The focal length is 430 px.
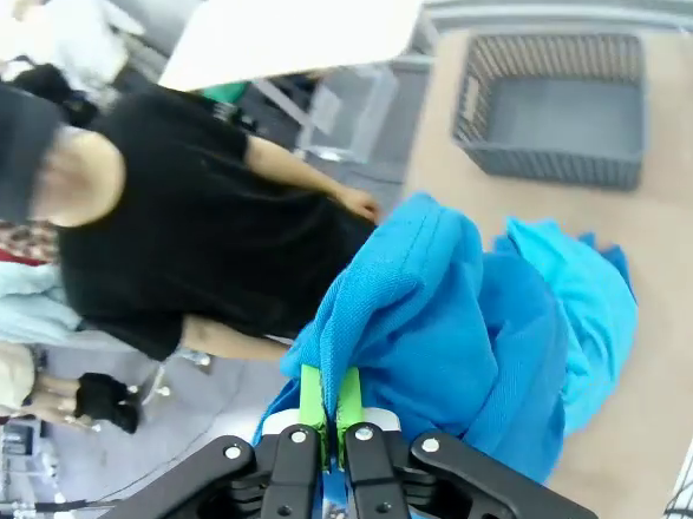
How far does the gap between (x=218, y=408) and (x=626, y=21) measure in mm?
2815

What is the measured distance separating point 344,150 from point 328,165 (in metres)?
0.160

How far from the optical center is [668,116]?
54.9cm

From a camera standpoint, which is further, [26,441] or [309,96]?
[26,441]

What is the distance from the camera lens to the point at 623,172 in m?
0.530

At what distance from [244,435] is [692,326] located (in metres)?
2.025

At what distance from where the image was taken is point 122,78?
239.2 cm

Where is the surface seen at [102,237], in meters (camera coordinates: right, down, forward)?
(-0.389, -0.037, 0.607)

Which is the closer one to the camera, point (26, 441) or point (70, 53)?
point (70, 53)

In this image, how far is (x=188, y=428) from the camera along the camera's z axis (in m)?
2.276

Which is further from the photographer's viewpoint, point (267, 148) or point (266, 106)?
point (266, 106)

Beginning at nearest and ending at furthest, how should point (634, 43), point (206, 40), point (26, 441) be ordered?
point (634, 43)
point (206, 40)
point (26, 441)

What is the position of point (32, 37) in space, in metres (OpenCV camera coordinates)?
(-1.928, -1.386, 1.862)

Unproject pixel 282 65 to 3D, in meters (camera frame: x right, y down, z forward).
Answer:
(-0.175, -0.535, 1.091)

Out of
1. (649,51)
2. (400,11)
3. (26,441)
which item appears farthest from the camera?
(26,441)

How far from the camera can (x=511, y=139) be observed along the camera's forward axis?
0.713m

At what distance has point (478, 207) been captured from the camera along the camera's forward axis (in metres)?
0.714

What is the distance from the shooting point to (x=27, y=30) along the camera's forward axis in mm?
1820

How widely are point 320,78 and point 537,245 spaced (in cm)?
184.5

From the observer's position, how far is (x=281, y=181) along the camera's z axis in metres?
0.865

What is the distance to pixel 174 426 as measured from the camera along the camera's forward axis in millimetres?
2350

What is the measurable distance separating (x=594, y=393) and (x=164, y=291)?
68.2 centimetres

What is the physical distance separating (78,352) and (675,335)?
4109 mm
